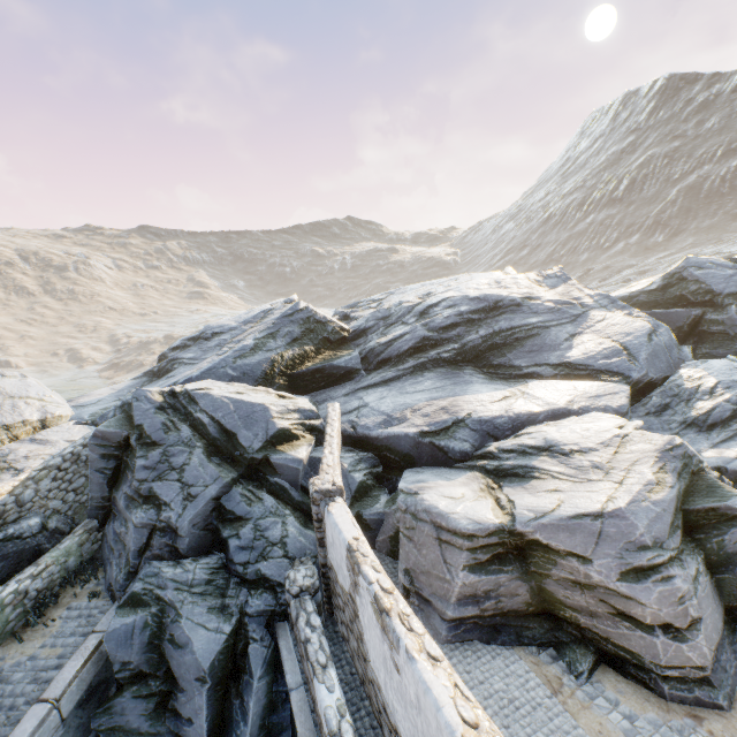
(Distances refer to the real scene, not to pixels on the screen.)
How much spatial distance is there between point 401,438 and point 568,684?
6.61 meters

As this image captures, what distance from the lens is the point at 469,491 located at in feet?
30.6

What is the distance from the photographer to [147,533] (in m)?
9.16

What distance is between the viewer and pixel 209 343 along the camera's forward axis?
59.8 feet

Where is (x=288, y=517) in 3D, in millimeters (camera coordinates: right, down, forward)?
(-2123, 3955, 9773)

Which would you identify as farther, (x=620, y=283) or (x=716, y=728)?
(x=620, y=283)

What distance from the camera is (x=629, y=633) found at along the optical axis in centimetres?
653

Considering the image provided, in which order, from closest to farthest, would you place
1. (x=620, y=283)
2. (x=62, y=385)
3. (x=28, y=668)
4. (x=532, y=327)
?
(x=28, y=668) → (x=532, y=327) → (x=620, y=283) → (x=62, y=385)

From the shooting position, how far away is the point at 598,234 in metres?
77.2

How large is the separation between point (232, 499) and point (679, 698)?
9.84 m

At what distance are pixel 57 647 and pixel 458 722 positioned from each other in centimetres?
952

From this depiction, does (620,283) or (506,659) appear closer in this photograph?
(506,659)

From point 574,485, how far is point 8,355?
97.9 meters

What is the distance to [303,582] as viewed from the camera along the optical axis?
8.05 metres

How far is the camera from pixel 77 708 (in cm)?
758

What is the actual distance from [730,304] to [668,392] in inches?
284

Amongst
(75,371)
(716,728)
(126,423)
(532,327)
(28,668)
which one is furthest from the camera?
(75,371)

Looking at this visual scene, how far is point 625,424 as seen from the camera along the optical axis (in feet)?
31.0

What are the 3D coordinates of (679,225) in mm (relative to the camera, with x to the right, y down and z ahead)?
(55843, -25702, 66062)

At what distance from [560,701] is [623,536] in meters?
3.12

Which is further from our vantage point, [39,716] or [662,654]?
[39,716]

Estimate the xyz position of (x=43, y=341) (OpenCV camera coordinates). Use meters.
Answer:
(-69.80, -5.81, 79.06)

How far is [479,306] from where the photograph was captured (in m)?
17.5
